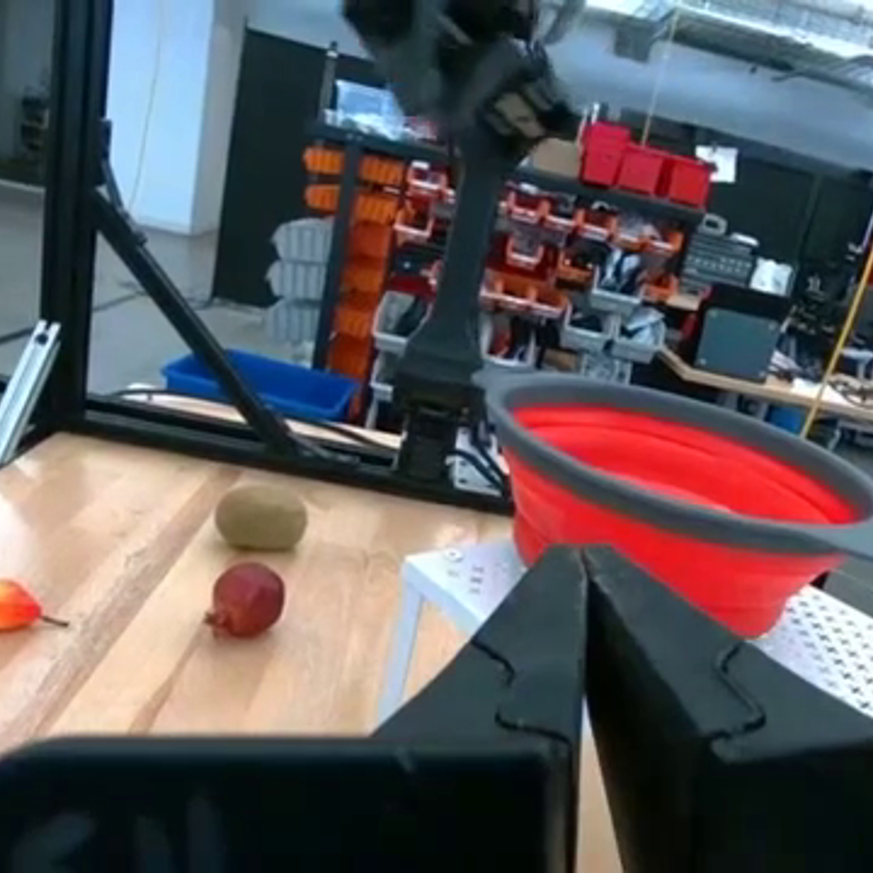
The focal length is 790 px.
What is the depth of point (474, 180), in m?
0.73
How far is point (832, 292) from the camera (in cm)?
476.9
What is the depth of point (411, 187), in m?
2.46
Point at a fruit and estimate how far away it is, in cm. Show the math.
Pixel: (248, 585)
Edge pixels: (236, 637), (258, 562)
Span in the image = √((258 − 236)² + (637 − 562)²) = 78 px
Physical span ≈ 5.0 cm
Distance from the camera = focal length × physical span / span in the image = 790 × 5.0 / 78 = 50.6 cm
